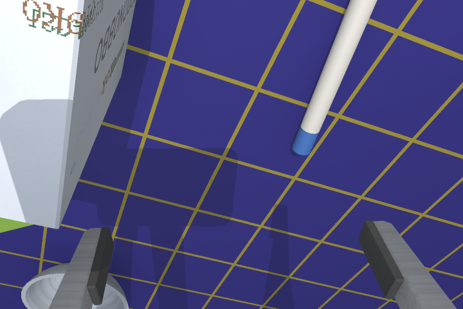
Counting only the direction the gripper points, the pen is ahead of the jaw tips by 7.8 centimetres.
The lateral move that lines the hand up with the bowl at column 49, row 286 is 12.1 centimetres to the left.
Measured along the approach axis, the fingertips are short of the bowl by 8.5 centimetres.
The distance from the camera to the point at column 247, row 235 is 23.8 centimetres.
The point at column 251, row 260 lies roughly 16.5 centimetres from the fingertips.
